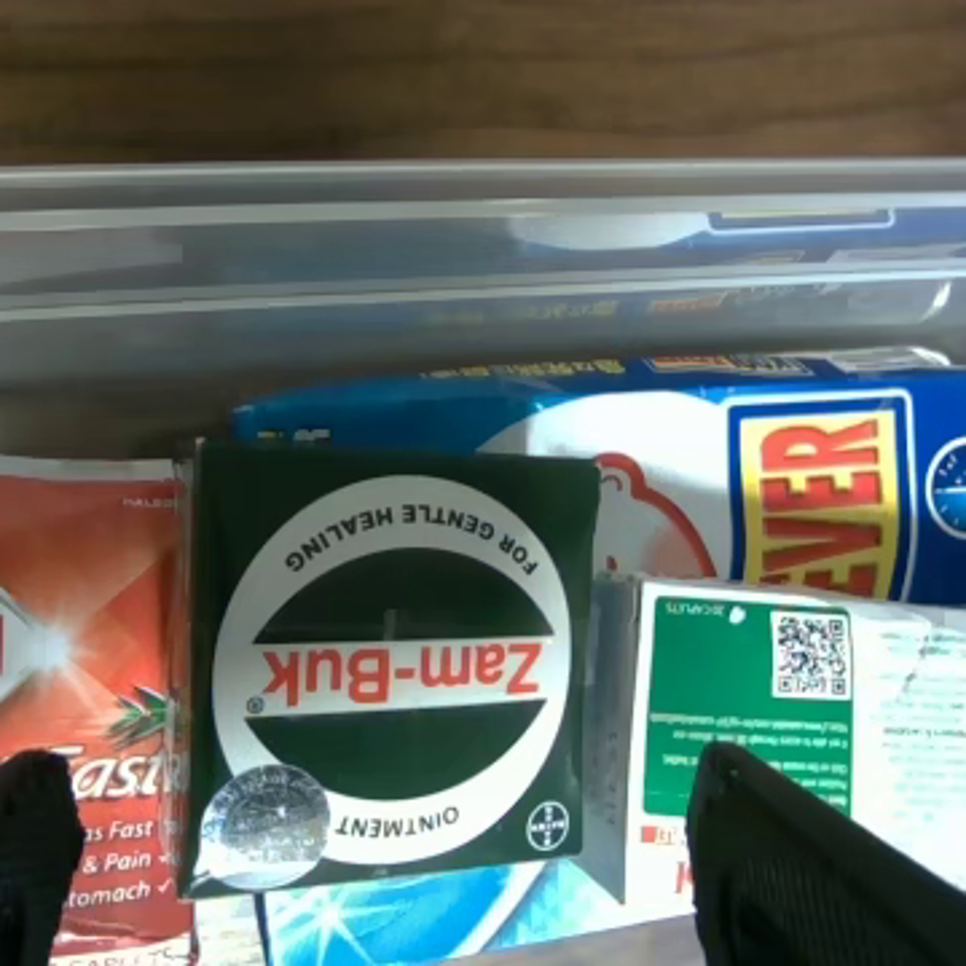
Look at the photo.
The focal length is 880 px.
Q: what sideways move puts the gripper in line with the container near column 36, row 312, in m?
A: 0.061m to the left
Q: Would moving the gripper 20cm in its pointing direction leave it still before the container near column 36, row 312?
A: No
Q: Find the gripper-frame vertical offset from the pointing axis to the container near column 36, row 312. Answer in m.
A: 0.029m up
